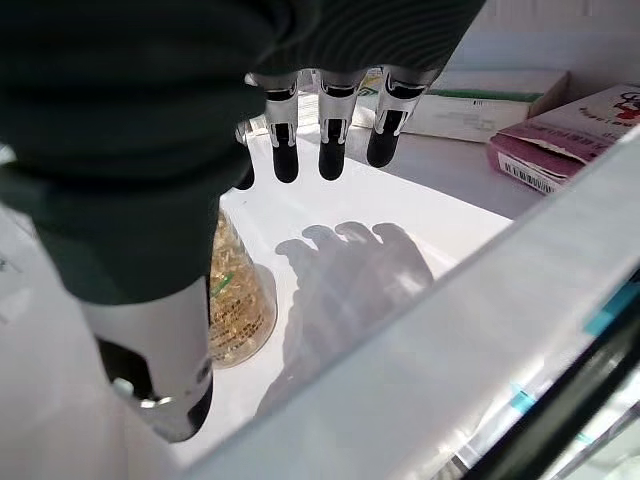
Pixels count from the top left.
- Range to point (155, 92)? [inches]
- 1.6 in
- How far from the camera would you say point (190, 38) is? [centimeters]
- 4.1 cm
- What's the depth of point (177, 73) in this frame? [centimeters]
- 4.2 cm
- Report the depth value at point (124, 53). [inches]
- 1.5 in
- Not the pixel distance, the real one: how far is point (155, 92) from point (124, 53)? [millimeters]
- 5 mm
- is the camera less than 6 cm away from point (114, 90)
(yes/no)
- yes
